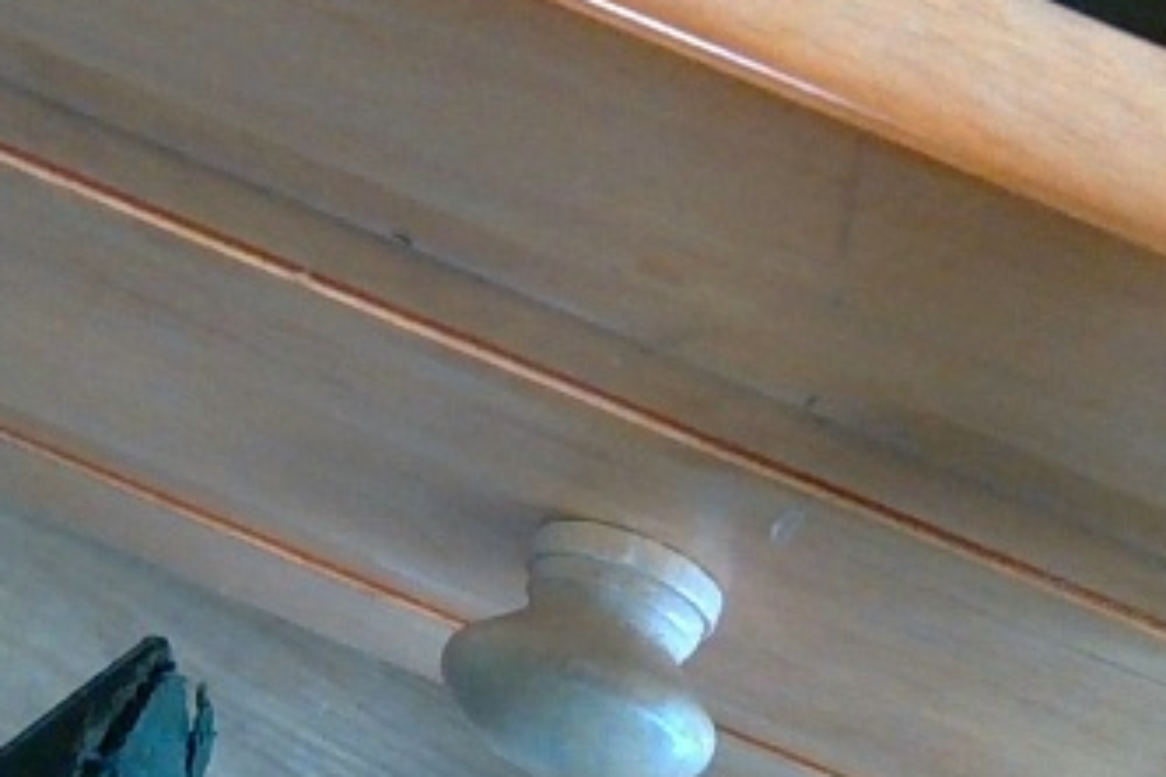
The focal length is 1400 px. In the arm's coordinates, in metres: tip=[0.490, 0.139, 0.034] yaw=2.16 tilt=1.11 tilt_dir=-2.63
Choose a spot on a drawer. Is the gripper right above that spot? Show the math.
Drawer: at (50, 43)
Going straight down, the gripper lands at: (699, 711)
Offset right in the picture: about -0.048 m
Offset up in the picture: about 0.024 m
Picture right, in the arm's axes = (cos(yaw), sin(yaw)) = (cos(2.16), sin(2.16)) = (-0.556, 0.831)
Picture up, in the arm's axes = (-sin(yaw), cos(yaw)) = (-0.831, -0.556)
Move = offset right * picture right + offset up * picture up = -0.048 * (-0.556, 0.831) + 0.024 * (-0.831, -0.556) = (0.007, -0.053) m
New position = tip + move = (0.490, 0.139) + (0.007, -0.053) = (0.497, 0.086) m
Distance to move = sqrt(0.007^2 + (-0.053)^2) = 0.053 m
Lined up (within 0.02 m)? 0.053 >= 0.02, so no
